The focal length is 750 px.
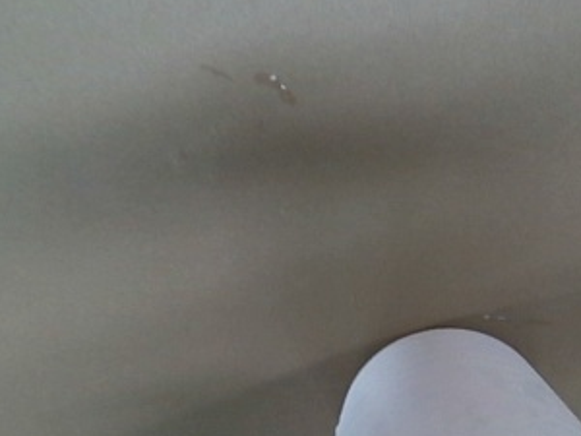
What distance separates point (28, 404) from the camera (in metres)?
0.214

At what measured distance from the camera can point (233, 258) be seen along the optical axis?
0.653ft

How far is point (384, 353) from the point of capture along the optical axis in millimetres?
202

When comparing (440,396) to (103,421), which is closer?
(440,396)

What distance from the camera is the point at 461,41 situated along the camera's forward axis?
0.180 metres

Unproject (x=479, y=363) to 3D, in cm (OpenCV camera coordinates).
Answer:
(4.5, 3.5, 17.4)

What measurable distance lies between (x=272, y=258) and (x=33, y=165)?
0.064m

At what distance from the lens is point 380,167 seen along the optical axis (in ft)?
0.624

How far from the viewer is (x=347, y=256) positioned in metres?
0.197

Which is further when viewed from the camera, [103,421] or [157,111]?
[103,421]

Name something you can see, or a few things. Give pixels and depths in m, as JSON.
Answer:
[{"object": "cup", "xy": [463, 407], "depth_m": 0.147}]

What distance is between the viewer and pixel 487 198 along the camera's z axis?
0.191 meters

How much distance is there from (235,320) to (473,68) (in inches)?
3.55

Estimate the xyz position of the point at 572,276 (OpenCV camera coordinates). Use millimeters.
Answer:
(76, 16, 195)

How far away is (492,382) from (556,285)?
0.157ft

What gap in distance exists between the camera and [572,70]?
181mm
